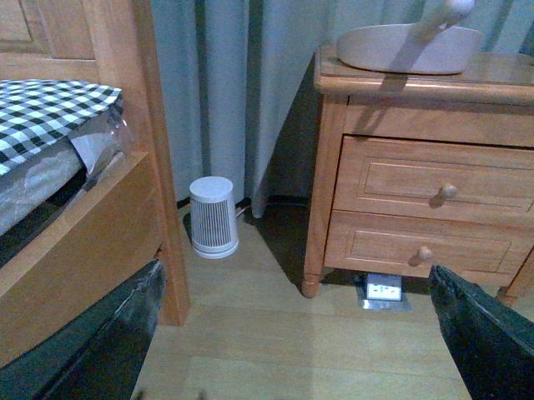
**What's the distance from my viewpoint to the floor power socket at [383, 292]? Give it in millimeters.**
around 730 mm

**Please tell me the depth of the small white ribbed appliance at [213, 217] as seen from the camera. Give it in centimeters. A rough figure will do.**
around 83 cm

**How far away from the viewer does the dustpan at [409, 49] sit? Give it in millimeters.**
around 481 mm

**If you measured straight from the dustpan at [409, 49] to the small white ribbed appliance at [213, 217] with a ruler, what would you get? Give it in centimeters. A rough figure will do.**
around 55 cm

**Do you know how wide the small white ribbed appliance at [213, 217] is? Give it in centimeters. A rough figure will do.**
around 12 cm

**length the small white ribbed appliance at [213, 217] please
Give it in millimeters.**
around 212 mm

